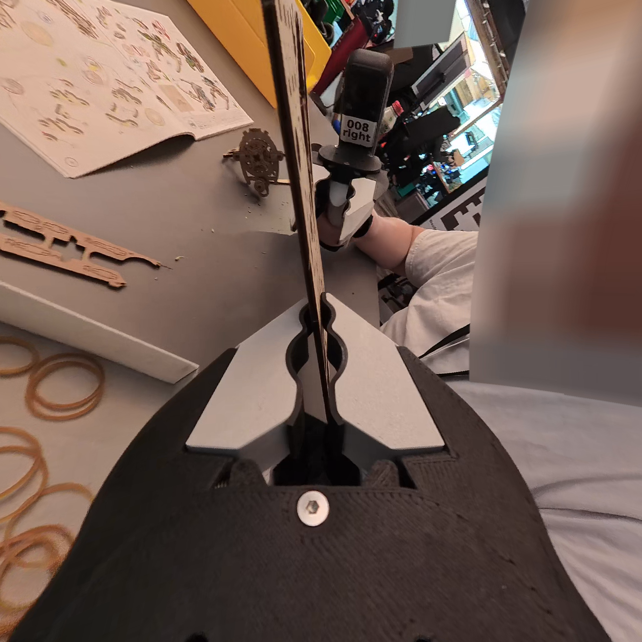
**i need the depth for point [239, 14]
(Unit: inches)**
15.4

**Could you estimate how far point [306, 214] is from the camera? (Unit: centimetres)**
8.6

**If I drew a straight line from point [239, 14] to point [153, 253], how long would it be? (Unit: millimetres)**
442

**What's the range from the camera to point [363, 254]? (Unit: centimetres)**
50.1

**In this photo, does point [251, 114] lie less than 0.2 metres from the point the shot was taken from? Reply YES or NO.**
NO

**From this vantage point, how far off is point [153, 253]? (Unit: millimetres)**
195

